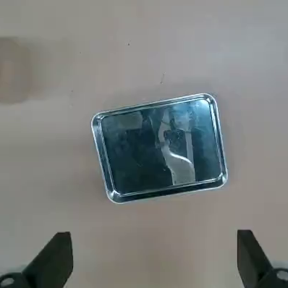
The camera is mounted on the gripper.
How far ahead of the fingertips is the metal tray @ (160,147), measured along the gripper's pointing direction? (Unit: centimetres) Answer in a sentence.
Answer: The approach depth from the fingertips to the metal tray @ (160,147) is about 44.6 centimetres.
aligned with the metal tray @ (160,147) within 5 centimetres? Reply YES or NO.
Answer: YES
